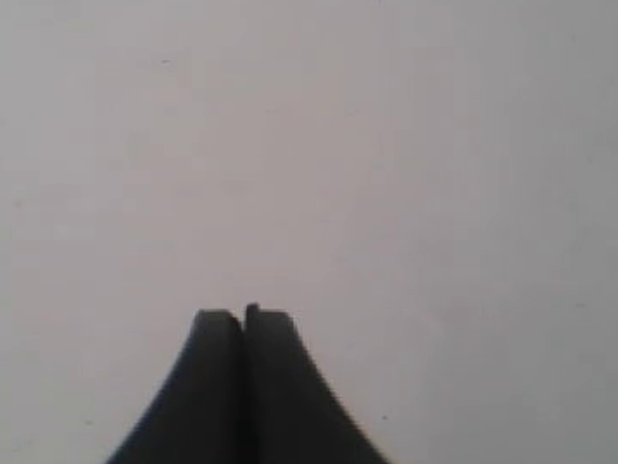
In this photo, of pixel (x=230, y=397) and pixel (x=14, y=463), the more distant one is pixel (x=14, y=463).
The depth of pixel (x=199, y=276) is 255 mm.
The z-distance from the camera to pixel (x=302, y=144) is 282 mm.
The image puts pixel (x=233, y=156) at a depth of 281 mm.
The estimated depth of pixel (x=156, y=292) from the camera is 252 mm.
